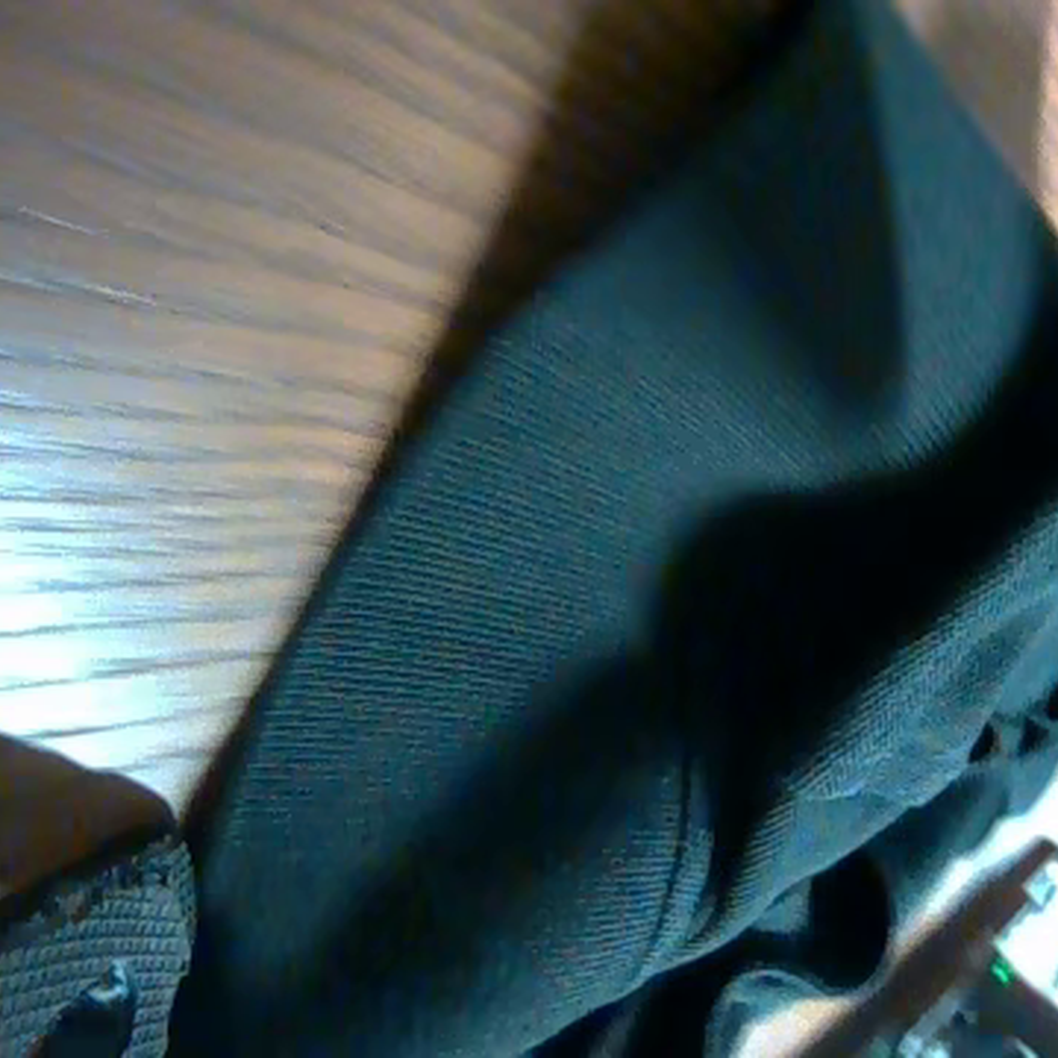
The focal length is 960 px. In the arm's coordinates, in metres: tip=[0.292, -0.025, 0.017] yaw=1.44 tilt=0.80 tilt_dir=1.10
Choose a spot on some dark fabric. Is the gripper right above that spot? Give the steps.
Dark fabric: pixel (839, 921)
Spot straight below the gripper: (507, 758)
Error right in the picture ≈ 0.063 m
Error up in the picture ≈ -0.099 m
Picture right, in the arm's axes = (cos(yaw), sin(yaw)) = (cos(1.44), sin(1.44)) = (0.130, 0.991)
Picture up, in the arm's axes = (-sin(yaw), cos(yaw)) = (-0.991, 0.130)
Move = error right × picture right + error up × picture up = 0.063 × (0.130, 0.991) + (-0.099) × (-0.991, 0.130) = (0.106, 0.050) m
Target = tip + move = (0.292, -0.025) + (0.106, 0.050) = (0.398, 0.025) m
Length of the move = √(0.106² + 0.050²) = 0.117 m
Lined up (within 0.02 m)? 0.117 ≥ 0.02, so no
